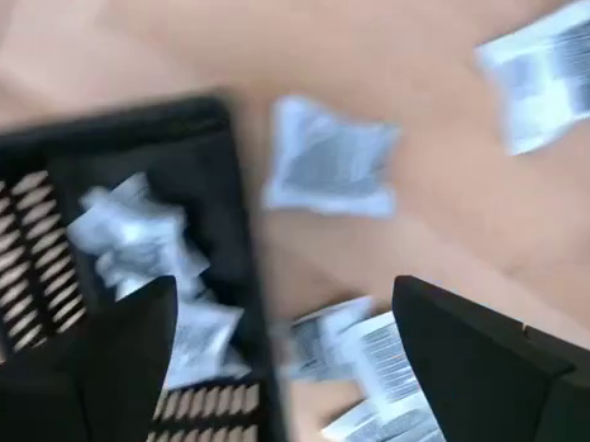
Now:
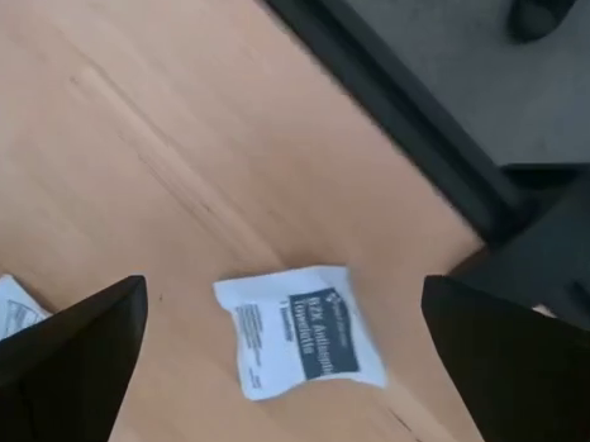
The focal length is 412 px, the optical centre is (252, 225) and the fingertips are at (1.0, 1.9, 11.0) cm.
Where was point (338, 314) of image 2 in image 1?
out of view
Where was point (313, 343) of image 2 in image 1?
[585, 74]
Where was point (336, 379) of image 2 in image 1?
out of view
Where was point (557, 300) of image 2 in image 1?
out of view
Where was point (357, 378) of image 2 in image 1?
out of view
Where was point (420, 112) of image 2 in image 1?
out of view
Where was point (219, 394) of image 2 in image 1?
[486, 157]
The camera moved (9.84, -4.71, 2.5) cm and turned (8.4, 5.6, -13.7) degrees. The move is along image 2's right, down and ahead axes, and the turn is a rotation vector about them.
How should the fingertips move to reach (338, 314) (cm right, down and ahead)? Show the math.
Match in image 1: out of view, so can't triangulate
Depth ≈ 14.5 cm
Right of the camera = (x − centre x) × depth / focal length = (338 − 252) × 14.5 / 412 = 3.0 cm
Down from the camera = (y − centre y) × depth / focal length = (314 − 225) × 14.5 / 412 = 3.1 cm
From the fingertips = (right, down, depth) − fingertips = (3.0, 3.1, 14.5) − (1.0, 1.9, 11.0) = (2.0, 1.2, 3.5) cm
Between the fingers? no
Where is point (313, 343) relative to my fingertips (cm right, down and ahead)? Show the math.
Match in image 1: (585, 74)
Lens distortion: small
With the camera's turn undone = (585, 74) rotated by (-8.4, -5.6, 13.7) degrees = (532, 216)
Shift in x = 532 − 313 = 219 px
Pixels from centre = 532 − 252 = 280 px
Depth = (focal length × move right − pixels from centre × move ahead) / shift = (412 × 9.84 − 280 × 2.5) / 219 = (4054.08 − 700) / 219 = 3354.08 / 219 = 15.3 cm
Right of the camera = (x − centre x) × depth / focal length = (313 − 252) × 15.3 / 412 = 2.3 cm
Down from the camera = (y − centre y) × depth / focal length = (343 − 225) × 15.3 / 412 = 4.4 cm
From the fingertips = (right, down, depth) − fingertips = (2.3, 4.4, 15.3) − (1.0, 1.9, 11.0) = (1.3, 2.5, 4.3) cm
Between the fingers? no
